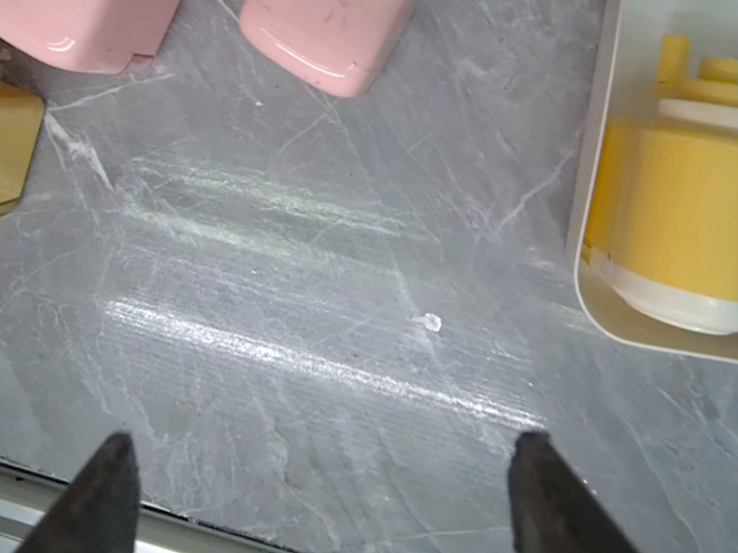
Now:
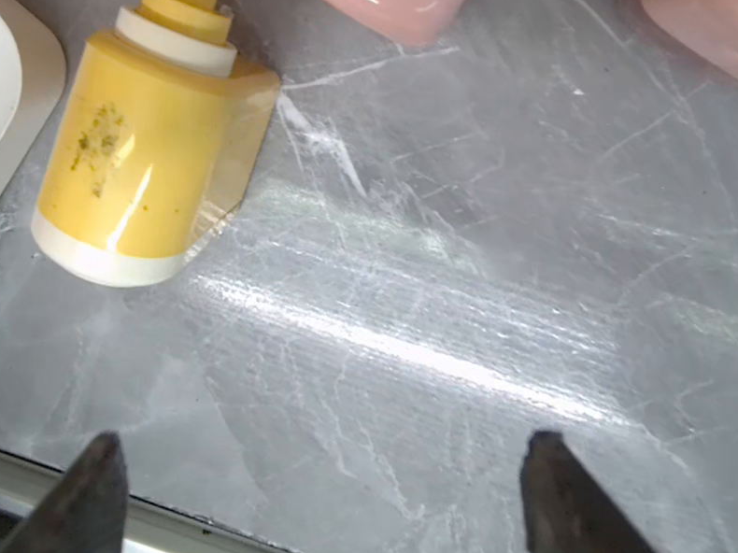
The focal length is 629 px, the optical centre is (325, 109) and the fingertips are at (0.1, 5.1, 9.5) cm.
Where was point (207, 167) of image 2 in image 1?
out of view
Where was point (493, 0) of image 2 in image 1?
[195, 38]
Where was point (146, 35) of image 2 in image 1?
out of view
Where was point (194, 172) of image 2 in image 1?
out of view
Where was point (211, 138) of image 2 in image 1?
out of view
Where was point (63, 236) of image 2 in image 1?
out of view
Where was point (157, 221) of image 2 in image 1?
out of view
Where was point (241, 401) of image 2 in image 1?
[27, 359]
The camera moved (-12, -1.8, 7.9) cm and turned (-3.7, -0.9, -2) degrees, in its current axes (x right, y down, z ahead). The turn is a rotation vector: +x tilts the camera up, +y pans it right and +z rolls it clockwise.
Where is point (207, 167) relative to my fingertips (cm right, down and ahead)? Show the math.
In image 1: out of view, so can't triangulate
Depth ≈ 17.9 cm
Right of the camera ≈ -3.4 cm
Down from the camera ≈ 1.5 cm
Offset = (right, down, depth) - fingertips = (-3.4, 1.5, 17.9) - (0.1, 5.1, 9.5) = (-3.5, -3.6, 8.4) cm
Between the fingers? no
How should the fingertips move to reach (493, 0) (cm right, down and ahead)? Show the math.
In image 1: (195, 38)
Lens distortion: small
Corrected for the turn = (195, 38) rotated by (3.7, 0.9, 2) degrees = (207, -8)
Disparity in x = 207 - 493 = -286 px
Pixels from centre = 207 - 325 = -118 px
Depth = (focal length * move right - pixels from centre * move ahead) / disparity = (629 * (-12) - (-118) * 7.9) / (-286) = (-7548 - (-932.2)) / (-286) = -6615.8 / (-286) = 23.1 cm
Right of the camera ≈ 6.2 cm
Down from the camera ≈ -3.7 cm
Offset = (right, down, depth) - fingertips = (6.2, -3.7, 23.1) - (0.1, 5.1, 9.5) = (6.1, -8.8, 13.6) cm
Between the fingers? no
